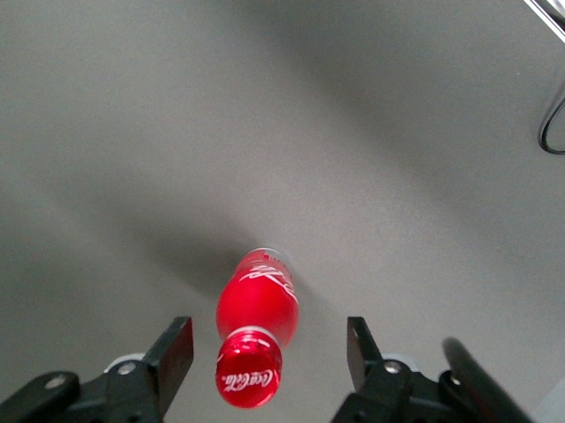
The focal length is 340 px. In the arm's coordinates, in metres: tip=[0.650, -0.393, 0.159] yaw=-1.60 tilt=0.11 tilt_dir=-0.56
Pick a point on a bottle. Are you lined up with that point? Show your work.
Bottle: pixel (254, 333)
Going straight down, the gripper lands at: (265, 328)
Gap right in the picture: about -0.005 m
Gap up in the picture: about 0.002 m
Picture right, in the arm's axes = (cos(yaw), sin(yaw)) = (cos(-1.60), sin(-1.60)) = (-0.029, -1.000)
Picture up, in the arm's axes = (-sin(yaw), cos(yaw)) = (1.000, -0.029)
Move = gap right * picture right + gap up * picture up = -0.005 * (-0.029, -1.000) + 0.002 * (1.000, -0.029) = (0.002, 0.005) m
New position = tip + move = (0.650, -0.393) + (0.002, 0.005) = (0.652, -0.388) m
Distance to move = sqrt(0.002^2 + 0.005^2) = 0.005 m
Lined up (within 0.02 m)? 0.005 < 0.02, so yes
